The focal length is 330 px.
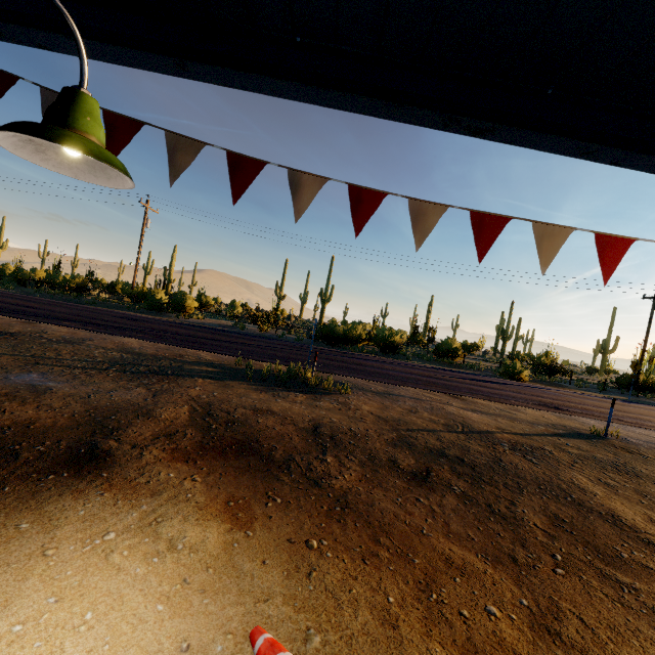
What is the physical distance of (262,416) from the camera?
6031 mm

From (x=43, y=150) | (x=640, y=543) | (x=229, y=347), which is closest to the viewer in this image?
(x=43, y=150)

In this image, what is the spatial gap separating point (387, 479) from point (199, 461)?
2.56 metres

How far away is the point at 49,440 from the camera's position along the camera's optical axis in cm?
399

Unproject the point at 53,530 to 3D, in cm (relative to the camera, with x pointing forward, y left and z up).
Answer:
(269, 225, -167)

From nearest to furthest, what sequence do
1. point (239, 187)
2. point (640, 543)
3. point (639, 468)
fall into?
point (239, 187) < point (640, 543) < point (639, 468)

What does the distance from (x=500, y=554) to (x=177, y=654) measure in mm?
3194

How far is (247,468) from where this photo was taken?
420 cm

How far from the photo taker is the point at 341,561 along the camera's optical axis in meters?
2.96

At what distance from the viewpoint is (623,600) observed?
3.16m

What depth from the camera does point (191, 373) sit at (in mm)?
8086

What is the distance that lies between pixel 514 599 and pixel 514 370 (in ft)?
66.9

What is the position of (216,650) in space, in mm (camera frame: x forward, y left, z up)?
(2055, 697, -2026)

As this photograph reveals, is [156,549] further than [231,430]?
No

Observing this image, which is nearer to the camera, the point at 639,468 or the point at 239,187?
the point at 239,187

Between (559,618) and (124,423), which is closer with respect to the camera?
(559,618)

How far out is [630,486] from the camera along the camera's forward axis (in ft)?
19.4

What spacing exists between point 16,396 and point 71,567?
13.2 ft

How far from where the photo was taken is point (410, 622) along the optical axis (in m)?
2.47

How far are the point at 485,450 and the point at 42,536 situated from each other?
650cm

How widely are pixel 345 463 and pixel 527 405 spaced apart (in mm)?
9361

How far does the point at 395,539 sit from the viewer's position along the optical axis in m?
3.42

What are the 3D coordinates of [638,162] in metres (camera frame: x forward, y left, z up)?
(2.78, -2.63, 1.40)
